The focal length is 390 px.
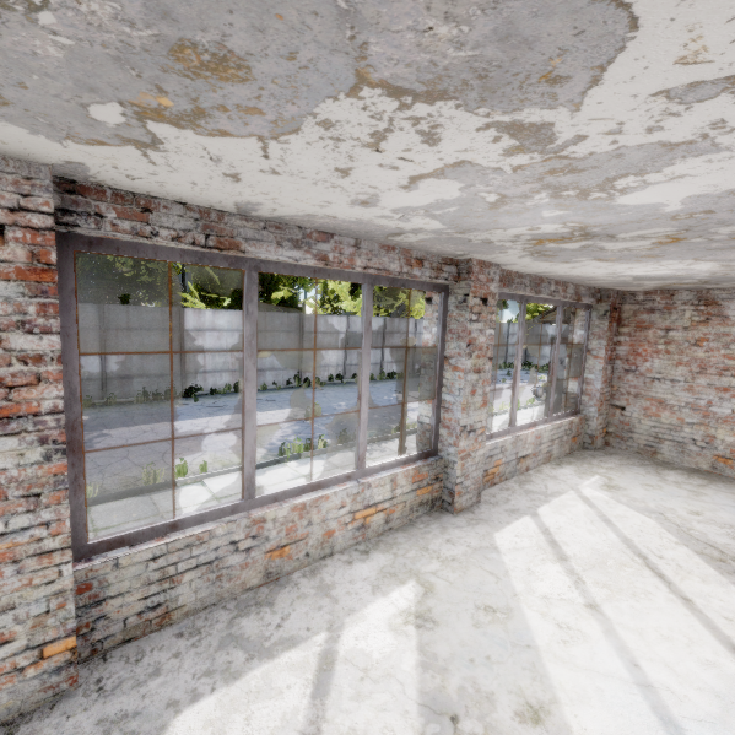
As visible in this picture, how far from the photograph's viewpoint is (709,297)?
22.9ft

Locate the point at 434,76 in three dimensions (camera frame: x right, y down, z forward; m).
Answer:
(0.21, -0.91, 1.23)

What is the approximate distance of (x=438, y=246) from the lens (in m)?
4.00

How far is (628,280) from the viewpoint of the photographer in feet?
20.4

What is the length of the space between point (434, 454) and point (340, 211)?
3.41m

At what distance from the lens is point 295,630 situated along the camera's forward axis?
3.07 m

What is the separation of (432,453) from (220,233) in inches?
142

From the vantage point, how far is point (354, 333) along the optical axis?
22501 mm

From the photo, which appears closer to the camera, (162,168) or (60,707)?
(162,168)

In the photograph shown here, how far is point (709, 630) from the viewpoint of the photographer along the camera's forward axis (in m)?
3.33

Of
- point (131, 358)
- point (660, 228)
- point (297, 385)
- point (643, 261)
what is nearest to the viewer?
point (660, 228)

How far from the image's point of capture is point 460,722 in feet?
8.01

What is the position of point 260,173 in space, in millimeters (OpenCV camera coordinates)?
(-583, -1053, 2119)

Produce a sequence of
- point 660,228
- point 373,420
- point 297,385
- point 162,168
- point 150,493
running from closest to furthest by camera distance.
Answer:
1. point 162,168
2. point 660,228
3. point 150,493
4. point 373,420
5. point 297,385

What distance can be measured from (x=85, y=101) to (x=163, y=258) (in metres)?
1.44

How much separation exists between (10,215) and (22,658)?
254 centimetres

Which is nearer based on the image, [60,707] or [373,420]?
[60,707]

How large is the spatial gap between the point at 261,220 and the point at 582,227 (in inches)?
98.0

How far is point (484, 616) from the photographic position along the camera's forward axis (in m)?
3.33

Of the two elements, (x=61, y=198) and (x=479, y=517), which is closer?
(x=61, y=198)

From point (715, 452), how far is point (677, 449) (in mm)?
531

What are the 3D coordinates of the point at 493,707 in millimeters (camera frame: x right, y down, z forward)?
(809, 2188, 2548)

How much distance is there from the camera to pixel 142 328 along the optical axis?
15.7 meters
